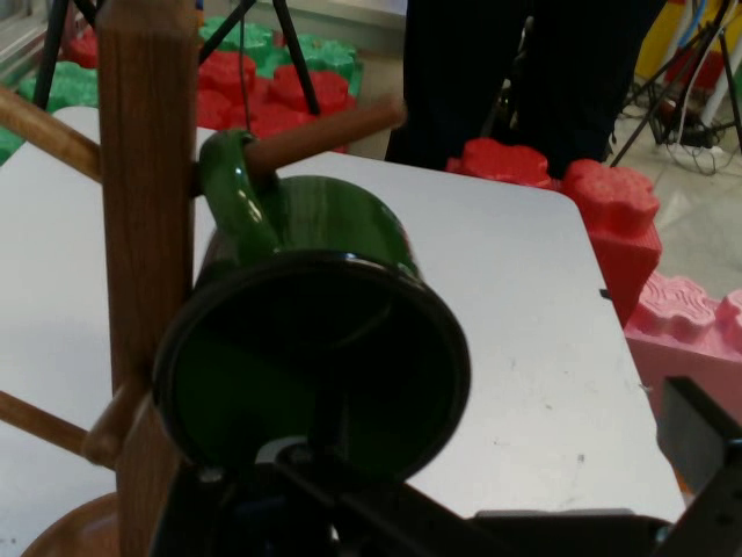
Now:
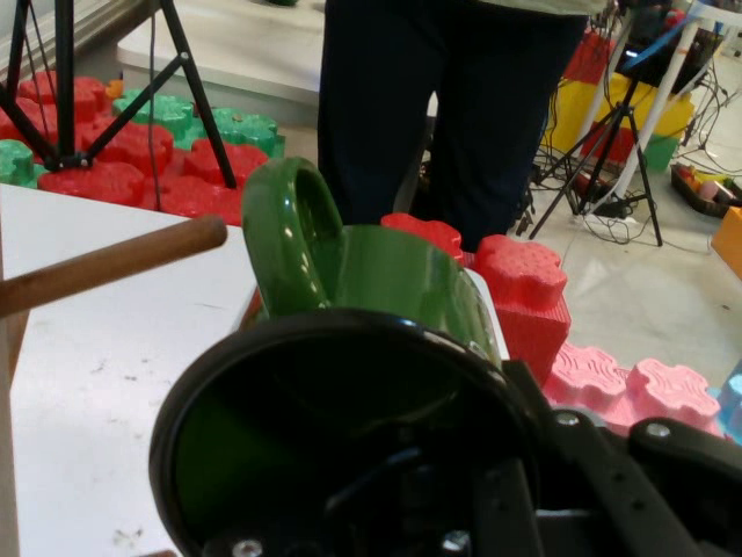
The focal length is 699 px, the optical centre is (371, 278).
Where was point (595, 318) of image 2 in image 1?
[677, 251]
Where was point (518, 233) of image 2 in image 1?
[601, 162]
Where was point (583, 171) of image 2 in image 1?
[668, 98]
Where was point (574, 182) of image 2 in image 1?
[658, 110]
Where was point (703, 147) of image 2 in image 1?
out of view
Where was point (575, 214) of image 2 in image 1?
[658, 143]
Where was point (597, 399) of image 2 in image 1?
[685, 330]
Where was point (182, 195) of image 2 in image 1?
[268, 122]
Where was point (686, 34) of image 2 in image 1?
out of view
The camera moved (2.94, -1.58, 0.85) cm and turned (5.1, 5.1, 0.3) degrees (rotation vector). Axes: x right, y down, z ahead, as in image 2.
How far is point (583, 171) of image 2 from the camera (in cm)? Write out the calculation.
In image 1: (668, 98)
Lens distortion: small
With the camera's turn undone = (668, 98) rotated by (-5.1, -5.1, -0.3) degrees = (592, 166)
Disparity in x = 592 - 583 = 9 px, too small to triangulate
Estimated depth ~ 282.8 cm
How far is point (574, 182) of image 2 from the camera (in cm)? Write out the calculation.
In image 1: (658, 110)
Lens distortion: small
With the camera's turn undone = (658, 110) rotated by (-5.1, -5.1, -0.3) degrees = (583, 178)
Disparity in x = 583 - 574 = 9 px, too small to triangulate
Estimated depth ~ 273.3 cm
